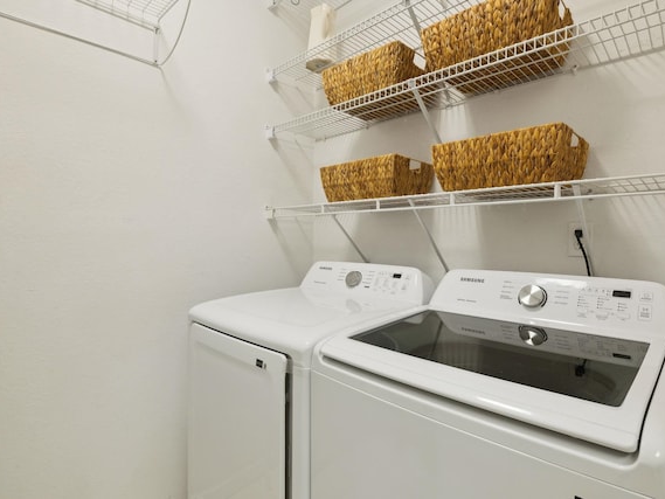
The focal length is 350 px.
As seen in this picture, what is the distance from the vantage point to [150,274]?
1431 mm

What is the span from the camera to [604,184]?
1055 millimetres

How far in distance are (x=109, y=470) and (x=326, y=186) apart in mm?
1405

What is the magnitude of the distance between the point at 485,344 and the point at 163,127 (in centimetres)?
146

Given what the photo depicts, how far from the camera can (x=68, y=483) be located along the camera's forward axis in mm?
1251

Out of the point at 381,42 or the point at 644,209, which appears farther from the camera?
the point at 381,42

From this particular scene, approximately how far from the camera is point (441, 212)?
1.51 metres

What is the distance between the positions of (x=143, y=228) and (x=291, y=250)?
2.50 feet

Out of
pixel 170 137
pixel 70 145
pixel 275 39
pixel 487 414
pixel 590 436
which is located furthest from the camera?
pixel 275 39

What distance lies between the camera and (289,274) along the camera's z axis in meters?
1.94

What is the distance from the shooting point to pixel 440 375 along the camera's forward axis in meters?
0.67

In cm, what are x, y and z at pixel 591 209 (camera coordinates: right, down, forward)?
(88, -13, 114)

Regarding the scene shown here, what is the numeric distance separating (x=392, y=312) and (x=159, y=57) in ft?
4.53

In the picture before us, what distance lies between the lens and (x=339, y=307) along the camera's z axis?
1257mm

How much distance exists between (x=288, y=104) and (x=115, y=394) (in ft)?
5.22

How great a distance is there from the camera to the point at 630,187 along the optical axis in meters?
1.07

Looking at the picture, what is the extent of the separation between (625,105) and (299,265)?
1.56 metres

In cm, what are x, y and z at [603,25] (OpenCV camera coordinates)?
(89, -74, 111)

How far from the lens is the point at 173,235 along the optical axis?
149 centimetres

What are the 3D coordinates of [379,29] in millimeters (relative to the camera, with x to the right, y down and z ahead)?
(225, -1053, 1652)

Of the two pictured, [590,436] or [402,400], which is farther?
[402,400]

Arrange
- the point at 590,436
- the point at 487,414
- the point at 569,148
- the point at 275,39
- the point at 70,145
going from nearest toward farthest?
the point at 590,436, the point at 487,414, the point at 569,148, the point at 70,145, the point at 275,39

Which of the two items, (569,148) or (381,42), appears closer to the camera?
(569,148)
